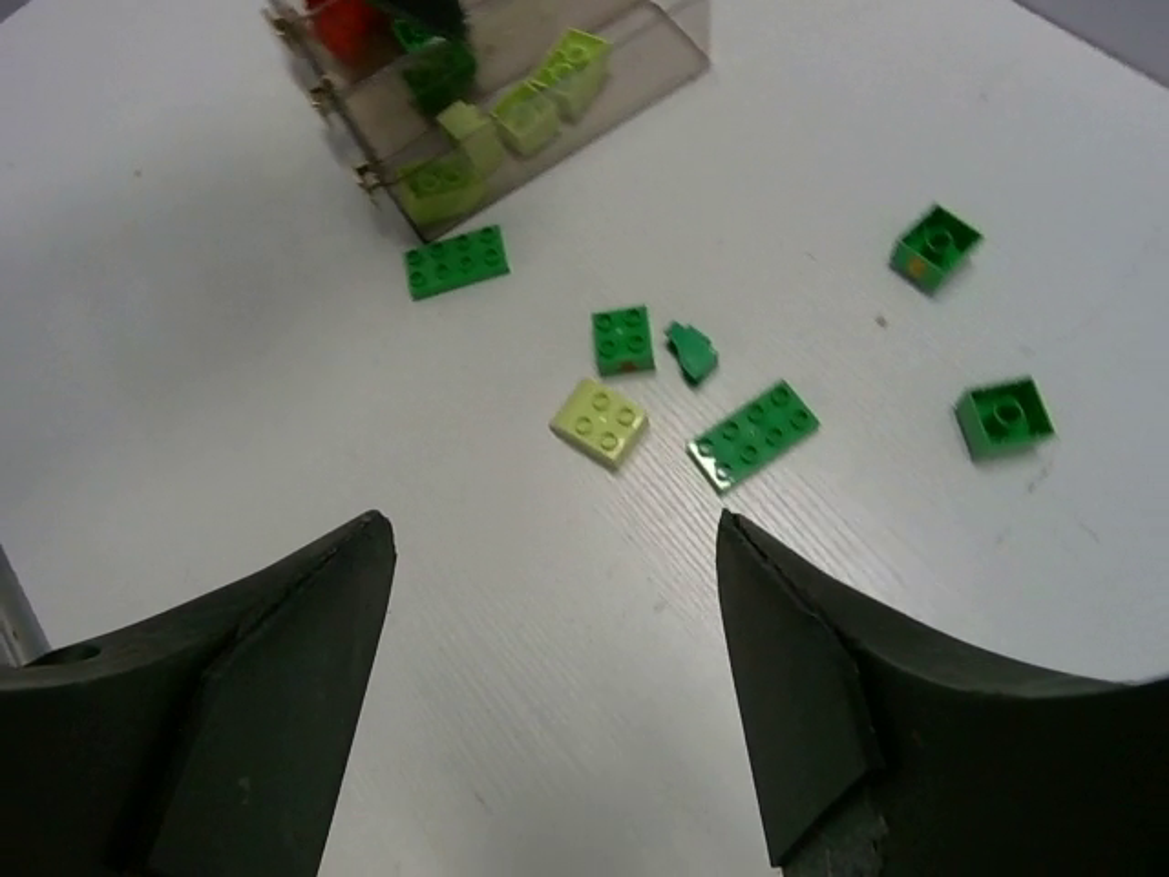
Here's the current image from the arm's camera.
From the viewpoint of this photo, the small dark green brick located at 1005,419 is 35.3 centimetres away.
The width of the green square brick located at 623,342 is 3.1 centimetres.
